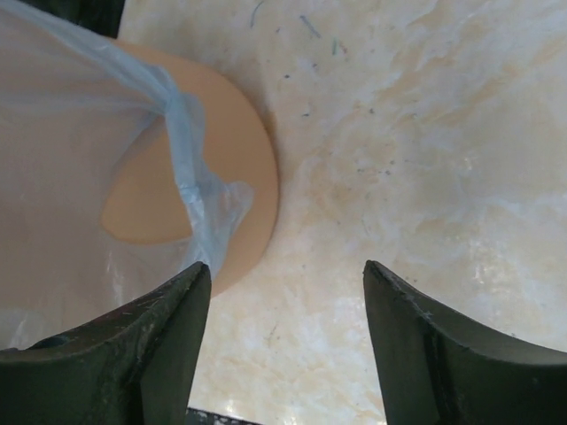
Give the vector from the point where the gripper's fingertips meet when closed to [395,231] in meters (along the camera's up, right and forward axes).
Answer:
(0.008, 0.076, 0.114)

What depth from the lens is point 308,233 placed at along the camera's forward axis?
1.007 feet

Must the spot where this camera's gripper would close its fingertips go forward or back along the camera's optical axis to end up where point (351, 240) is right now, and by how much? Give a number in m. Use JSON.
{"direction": "forward", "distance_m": 0.136}

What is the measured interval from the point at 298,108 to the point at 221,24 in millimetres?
107

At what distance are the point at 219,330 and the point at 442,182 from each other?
26.7 centimetres

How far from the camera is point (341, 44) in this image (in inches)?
10.40

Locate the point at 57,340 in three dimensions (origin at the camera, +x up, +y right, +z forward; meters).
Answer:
(-0.025, -0.044, 0.076)

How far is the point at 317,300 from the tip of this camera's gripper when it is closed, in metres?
0.173

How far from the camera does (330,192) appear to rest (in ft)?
0.947

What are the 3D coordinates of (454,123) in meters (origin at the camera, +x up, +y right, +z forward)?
(0.054, 0.104, 0.228)

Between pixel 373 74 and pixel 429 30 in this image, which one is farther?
pixel 373 74

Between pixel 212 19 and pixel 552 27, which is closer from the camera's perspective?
pixel 552 27

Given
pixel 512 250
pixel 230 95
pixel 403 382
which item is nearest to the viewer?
pixel 403 382

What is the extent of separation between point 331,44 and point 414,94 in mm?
71

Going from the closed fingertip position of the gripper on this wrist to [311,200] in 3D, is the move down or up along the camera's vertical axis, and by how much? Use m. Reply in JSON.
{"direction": "up", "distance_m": 0.031}

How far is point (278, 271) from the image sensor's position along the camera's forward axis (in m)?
0.332

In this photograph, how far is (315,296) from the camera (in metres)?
0.313

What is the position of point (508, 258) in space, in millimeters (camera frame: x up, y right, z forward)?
(-28, 134, 222)

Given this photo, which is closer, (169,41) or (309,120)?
(309,120)

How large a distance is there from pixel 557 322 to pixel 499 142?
0.108 m

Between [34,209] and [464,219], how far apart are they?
0.229 metres

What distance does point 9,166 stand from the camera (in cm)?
15.9

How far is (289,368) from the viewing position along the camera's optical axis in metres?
0.344

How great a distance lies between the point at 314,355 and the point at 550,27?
278 millimetres

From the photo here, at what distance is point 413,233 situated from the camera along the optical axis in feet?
0.837

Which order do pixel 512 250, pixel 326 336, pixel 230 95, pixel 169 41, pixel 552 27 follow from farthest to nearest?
pixel 169 41 > pixel 326 336 > pixel 230 95 > pixel 512 250 > pixel 552 27

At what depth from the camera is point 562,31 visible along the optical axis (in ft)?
0.624
